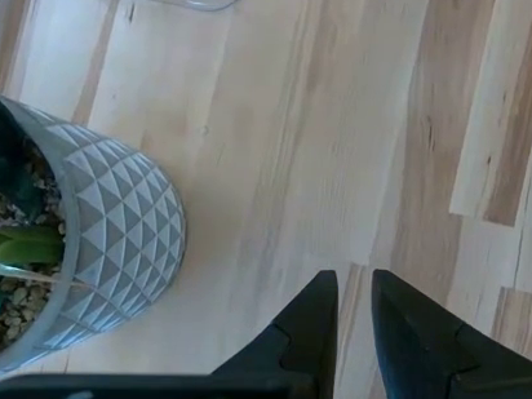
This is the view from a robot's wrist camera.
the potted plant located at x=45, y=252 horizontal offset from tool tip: 125 millimeters left
